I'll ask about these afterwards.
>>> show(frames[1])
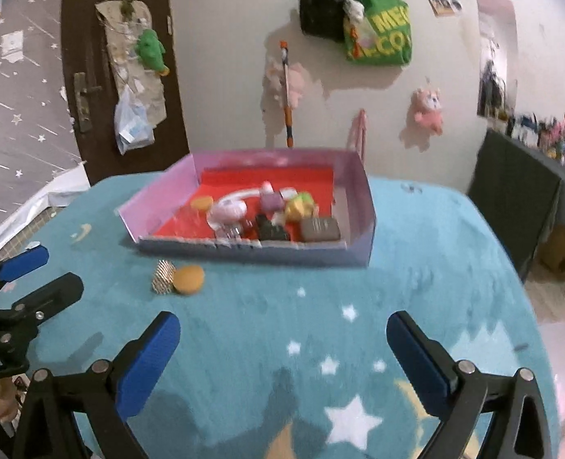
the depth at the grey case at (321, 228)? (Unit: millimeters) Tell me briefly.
Estimated at 303 mm.
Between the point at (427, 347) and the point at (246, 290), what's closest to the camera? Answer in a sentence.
The point at (427, 347) is closer to the camera.
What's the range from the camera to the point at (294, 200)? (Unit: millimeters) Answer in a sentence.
The point at (294, 200) sits about 330 mm away.
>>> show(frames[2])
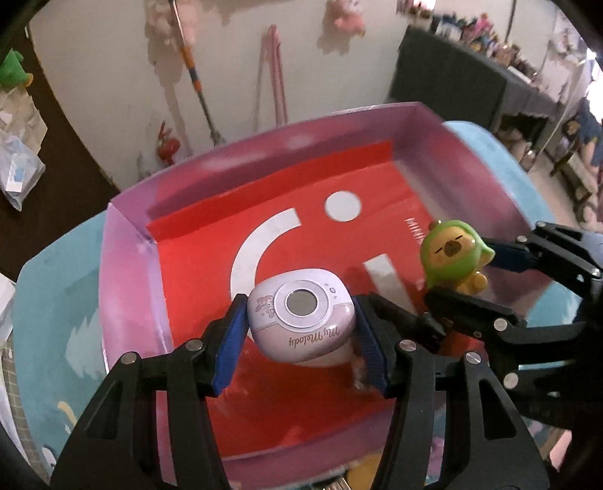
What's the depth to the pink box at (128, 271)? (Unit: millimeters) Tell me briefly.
Maybe 152 mm.
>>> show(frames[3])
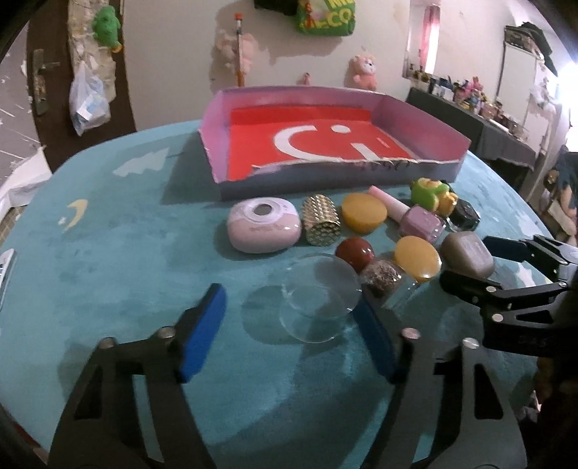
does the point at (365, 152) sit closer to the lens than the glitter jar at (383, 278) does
No.
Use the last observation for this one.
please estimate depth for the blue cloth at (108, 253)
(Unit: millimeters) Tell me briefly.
Roughly 145 mm.
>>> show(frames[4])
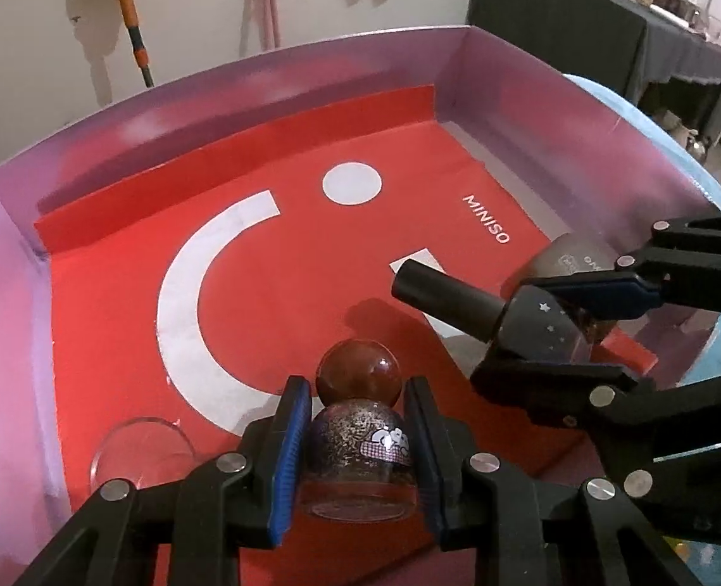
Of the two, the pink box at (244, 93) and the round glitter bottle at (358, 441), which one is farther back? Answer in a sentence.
The pink box is the farther one.
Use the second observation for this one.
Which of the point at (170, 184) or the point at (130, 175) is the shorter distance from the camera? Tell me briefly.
Closer: the point at (170, 184)
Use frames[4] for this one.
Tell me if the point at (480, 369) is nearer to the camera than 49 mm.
No.
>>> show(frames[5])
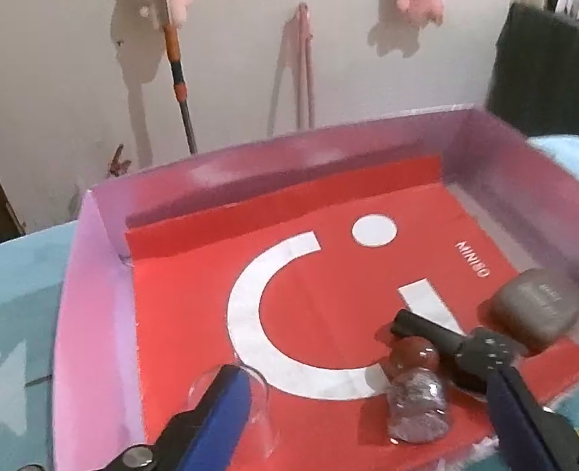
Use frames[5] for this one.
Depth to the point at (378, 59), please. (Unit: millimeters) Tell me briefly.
Depth: 1252 mm.
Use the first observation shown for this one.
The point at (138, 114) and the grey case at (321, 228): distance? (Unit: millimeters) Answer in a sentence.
I'd say 1025 mm.
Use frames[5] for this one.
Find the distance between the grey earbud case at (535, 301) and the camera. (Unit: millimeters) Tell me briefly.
About 210 mm from the camera.
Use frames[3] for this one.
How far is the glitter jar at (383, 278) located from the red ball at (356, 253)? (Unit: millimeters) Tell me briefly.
Roughly 24 mm.
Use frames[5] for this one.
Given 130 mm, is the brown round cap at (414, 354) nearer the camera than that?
No.
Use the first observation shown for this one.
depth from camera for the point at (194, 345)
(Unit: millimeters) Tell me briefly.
Depth: 203 mm.
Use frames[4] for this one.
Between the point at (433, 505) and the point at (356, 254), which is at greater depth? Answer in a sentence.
The point at (356, 254) is farther.
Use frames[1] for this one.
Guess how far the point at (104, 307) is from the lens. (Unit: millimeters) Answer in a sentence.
The point at (104, 307) sits about 238 mm away.
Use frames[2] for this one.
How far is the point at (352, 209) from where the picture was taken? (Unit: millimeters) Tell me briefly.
Somewhere near 207 mm.
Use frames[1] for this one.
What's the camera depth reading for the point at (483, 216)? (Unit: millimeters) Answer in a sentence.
Its depth is about 1101 mm.
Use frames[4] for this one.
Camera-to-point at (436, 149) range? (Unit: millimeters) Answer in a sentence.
It's about 223 mm away.
